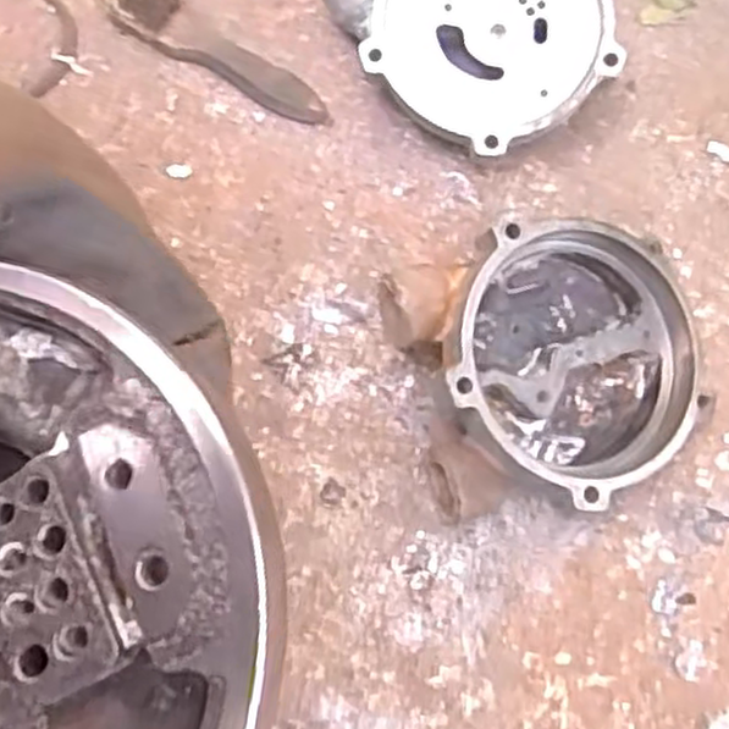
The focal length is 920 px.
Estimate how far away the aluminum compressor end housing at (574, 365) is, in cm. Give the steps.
Endpoints: (574, 219), (576, 511)
True size ≈ 18.3 cm
Size in the image = √((576 − 574)² + (511 − 219)²) = 292 px
Distance from the camera = focal length × true size ÷ size in the image = 920 × 18.3 ÷ 292 = 57.7 cm
